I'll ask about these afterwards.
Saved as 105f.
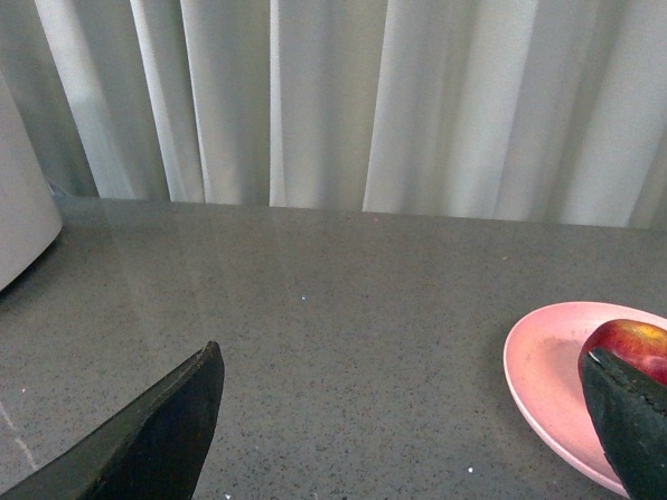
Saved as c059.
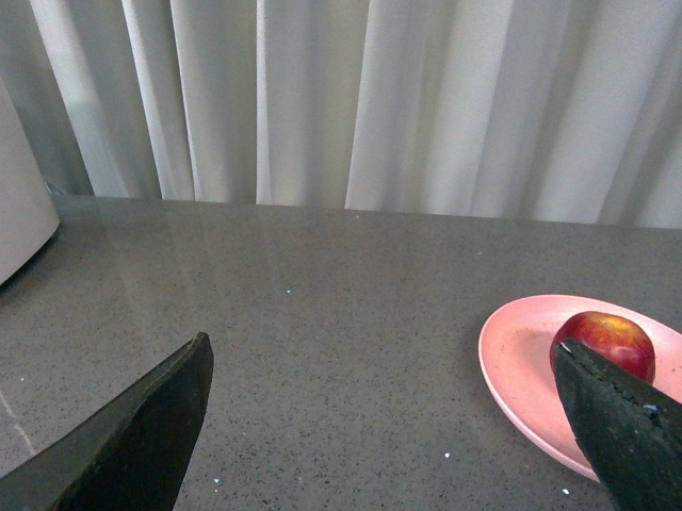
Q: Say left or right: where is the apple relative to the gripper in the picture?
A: right
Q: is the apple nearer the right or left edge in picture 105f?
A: right
